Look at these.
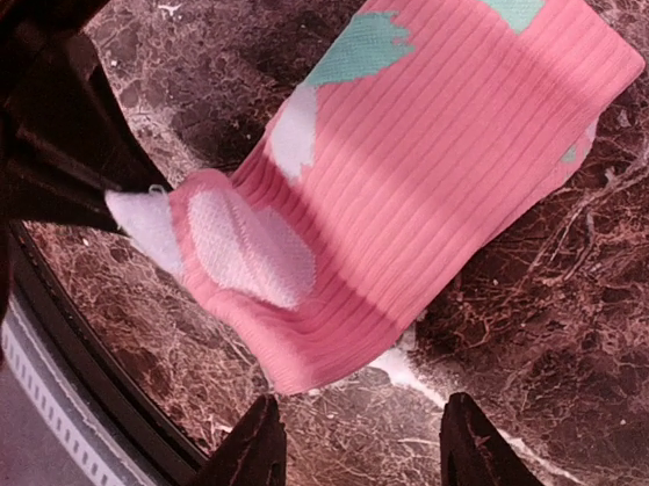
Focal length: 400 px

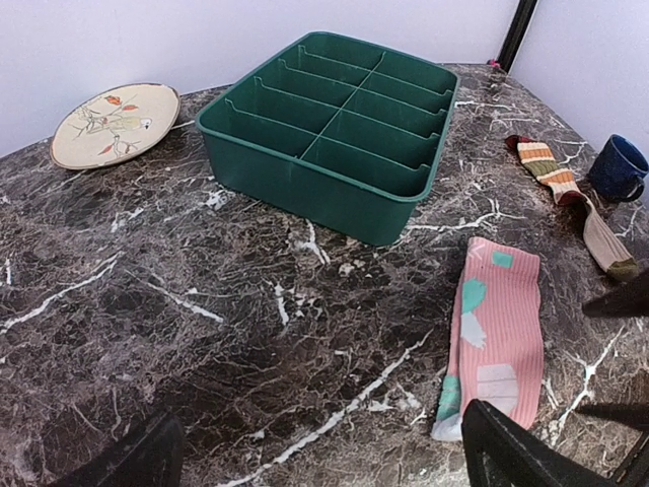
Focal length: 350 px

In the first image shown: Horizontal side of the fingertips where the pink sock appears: right
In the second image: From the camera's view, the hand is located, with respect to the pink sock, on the left.
